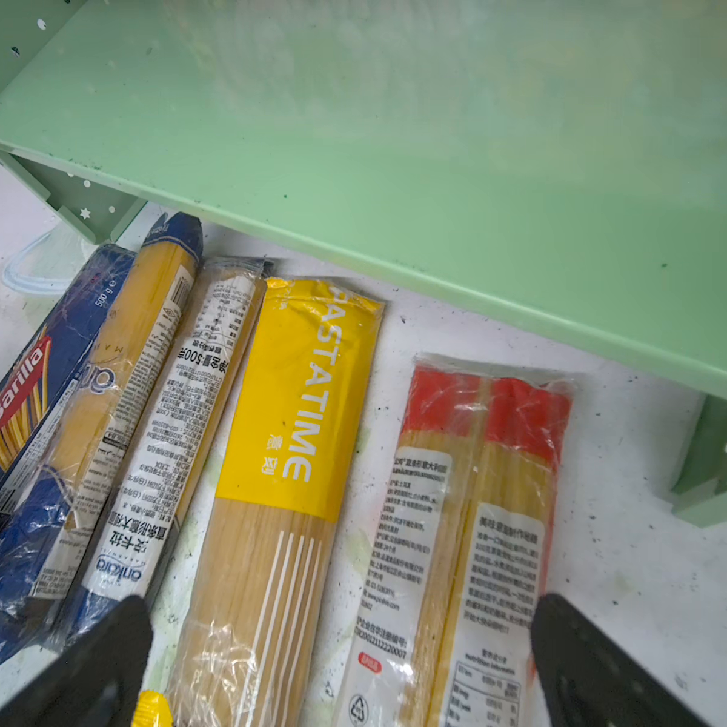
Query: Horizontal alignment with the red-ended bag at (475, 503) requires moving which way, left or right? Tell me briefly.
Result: Right!
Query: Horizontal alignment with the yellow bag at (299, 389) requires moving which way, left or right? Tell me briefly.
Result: Left!
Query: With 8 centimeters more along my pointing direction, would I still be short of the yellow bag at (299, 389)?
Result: Yes.
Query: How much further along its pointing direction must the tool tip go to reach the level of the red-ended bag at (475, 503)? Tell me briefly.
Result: Approx. 8.8 centimeters.
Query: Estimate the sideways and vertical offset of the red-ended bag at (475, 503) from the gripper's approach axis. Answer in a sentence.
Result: It's 6.6 centimeters to the right and 4.8 centimeters down in the gripper's frame.
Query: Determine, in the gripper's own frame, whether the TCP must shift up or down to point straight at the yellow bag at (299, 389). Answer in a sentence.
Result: For pointing at the yellow bag at (299, 389), the required vertical shift in the gripper's own frame is down.
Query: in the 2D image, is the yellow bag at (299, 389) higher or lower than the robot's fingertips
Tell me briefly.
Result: In the 2D image, the yellow bag at (299, 389) appears higher than the robot's fingertips.
